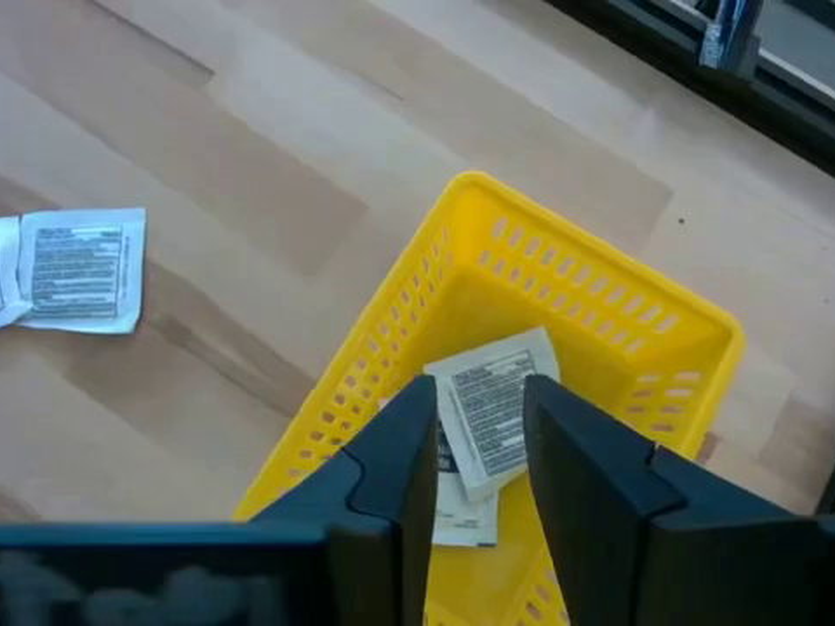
1. In the picture, would the yellow bin at 501,272 be moved right or left to get to the white packet at 80,244?
left
2. Is the 3 centimeters opening of the gripper too small for the white packet at 80,244? True or false?
True.
